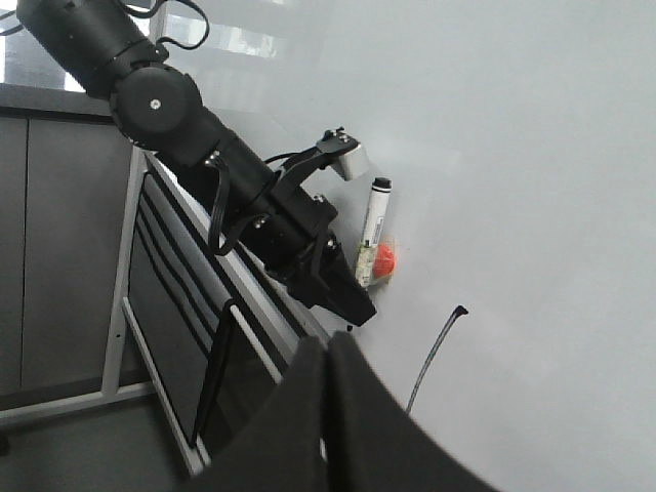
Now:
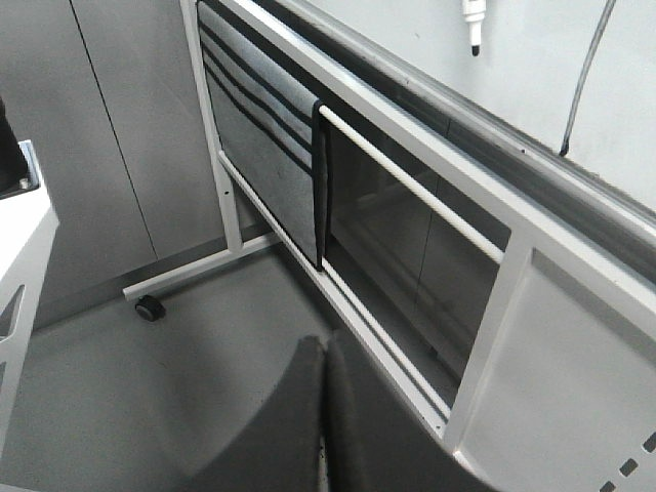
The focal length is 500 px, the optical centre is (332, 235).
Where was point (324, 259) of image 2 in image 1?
[199, 437]
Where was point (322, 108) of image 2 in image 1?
[233, 307]
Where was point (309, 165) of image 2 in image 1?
[208, 348]
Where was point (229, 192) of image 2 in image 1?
[120, 335]
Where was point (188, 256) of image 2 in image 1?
[55, 392]
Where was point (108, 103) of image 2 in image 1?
[29, 234]
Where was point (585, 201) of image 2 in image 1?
hidden
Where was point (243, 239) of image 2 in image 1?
[120, 383]
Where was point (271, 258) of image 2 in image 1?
[143, 408]
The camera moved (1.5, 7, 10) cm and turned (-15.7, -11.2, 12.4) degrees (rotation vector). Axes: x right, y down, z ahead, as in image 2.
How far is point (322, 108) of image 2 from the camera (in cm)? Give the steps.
In image 1: (233, 307)
Lens distortion: small
Corrected for the turn = (233, 307) rotated by (15.7, 11.2, -12.4) degrees = (335, 178)
Disparity in y = 178 − 108 = 70 px
Pixels from centre = 178 − 235 = -57 px
Depth = (focal length × move down − pixels from centre × move ahead) ÷ disparity = (500 × 7 − (-57) × 10) ÷ 70 = (3500 − (-570)) ÷ 70 = 4070 ÷ 70 = 58.1 cm
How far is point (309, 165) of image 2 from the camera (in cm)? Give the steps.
In image 1: (208, 348)
Lens distortion: small
Corrected for the turn = (208, 348) rotated by (15.7, 11.2, -12.4) degrees = (321, 221)
Disparity in y = 221 − 165 = 56 px
Pixels from centre = 221 − 235 = -14 px
Depth = (focal length × move down − pixels from centre × move ahead) ÷ disparity = (500 × 7 − (-14) × 10) ÷ 56 = (3500 − (-140)) ÷ 56 = 3640 ÷ 56 = 65.0 cm
